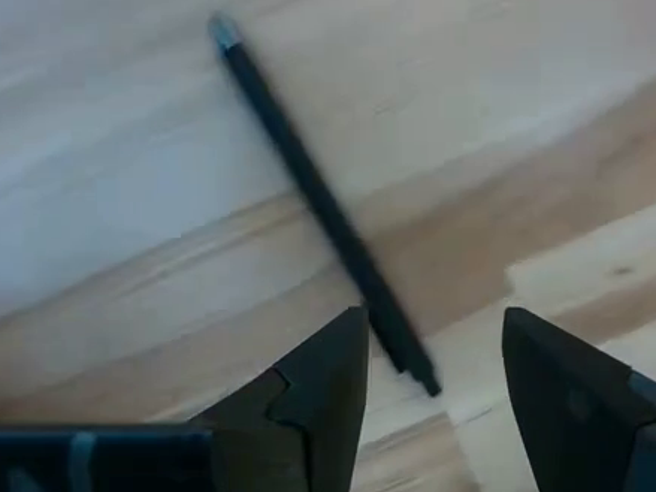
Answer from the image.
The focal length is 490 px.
How much left-right adjustment before the fingers are lined up with the black pen near x=322, y=207?
(1) left 4 centimeters
(2) right 4 centimeters
(1)
how far till the fingertips are even with the black pen near x=322, y=207
(1) 10 centimeters
(2) 6 centimeters
(2)
